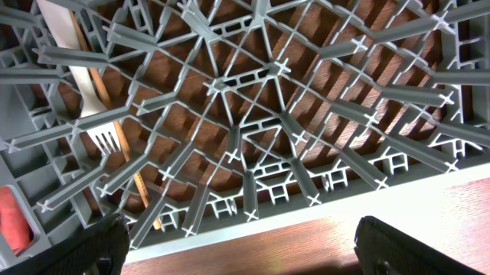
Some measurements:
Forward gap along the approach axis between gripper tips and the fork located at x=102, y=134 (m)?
0.153
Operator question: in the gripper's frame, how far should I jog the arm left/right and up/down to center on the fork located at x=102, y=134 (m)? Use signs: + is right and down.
(-0.141, 0.029)
